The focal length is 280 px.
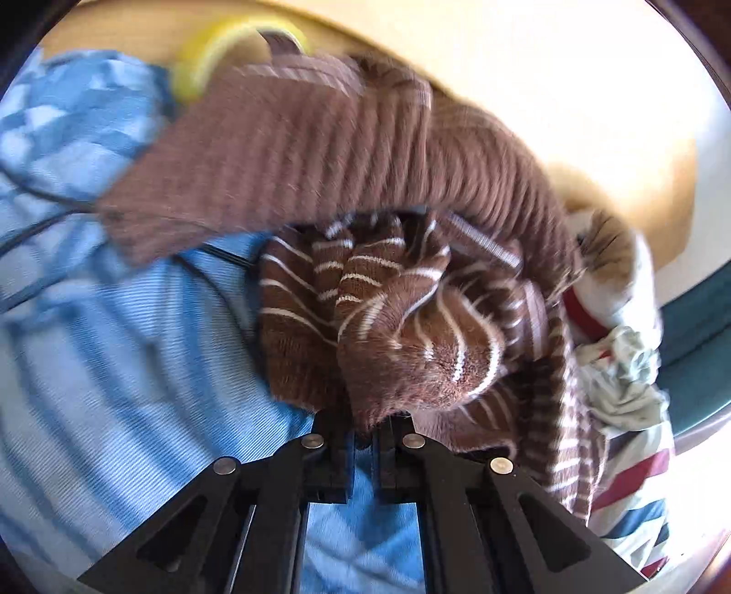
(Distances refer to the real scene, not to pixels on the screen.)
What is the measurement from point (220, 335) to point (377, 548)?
16.8 centimetres

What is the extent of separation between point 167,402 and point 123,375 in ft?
0.10

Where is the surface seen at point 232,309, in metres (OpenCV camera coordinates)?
(-0.077, -0.002, 0.155)

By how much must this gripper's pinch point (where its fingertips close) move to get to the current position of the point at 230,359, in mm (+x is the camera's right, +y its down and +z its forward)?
(-75, -8, 18)

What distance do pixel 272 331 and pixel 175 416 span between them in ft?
0.24

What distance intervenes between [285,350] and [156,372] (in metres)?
0.07

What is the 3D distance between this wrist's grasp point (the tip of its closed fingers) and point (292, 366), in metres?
0.04

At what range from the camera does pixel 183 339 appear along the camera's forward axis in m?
0.14

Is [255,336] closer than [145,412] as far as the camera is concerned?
No

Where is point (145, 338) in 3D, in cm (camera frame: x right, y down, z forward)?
(-11.9, 1.4, 12.0)

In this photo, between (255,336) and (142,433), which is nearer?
(142,433)

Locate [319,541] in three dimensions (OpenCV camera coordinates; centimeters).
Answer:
(-2.5, 13.6, 12.5)

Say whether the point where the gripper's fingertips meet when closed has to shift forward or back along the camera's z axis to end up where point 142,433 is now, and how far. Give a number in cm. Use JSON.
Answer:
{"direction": "back", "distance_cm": 2.7}

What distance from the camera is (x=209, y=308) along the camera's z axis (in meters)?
0.15

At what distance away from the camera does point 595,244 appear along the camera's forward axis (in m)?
0.27

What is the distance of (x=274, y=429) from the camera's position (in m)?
0.15

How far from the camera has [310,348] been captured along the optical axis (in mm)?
135

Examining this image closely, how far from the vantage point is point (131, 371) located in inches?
4.32

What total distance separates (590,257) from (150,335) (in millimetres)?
459

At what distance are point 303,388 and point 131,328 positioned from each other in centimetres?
10.3

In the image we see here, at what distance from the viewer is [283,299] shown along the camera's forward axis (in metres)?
0.14

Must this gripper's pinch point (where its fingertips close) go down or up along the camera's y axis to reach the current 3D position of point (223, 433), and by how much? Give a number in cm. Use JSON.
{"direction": "down", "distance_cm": 3.1}

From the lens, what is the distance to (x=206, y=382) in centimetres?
13.4

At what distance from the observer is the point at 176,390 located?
0.402 ft
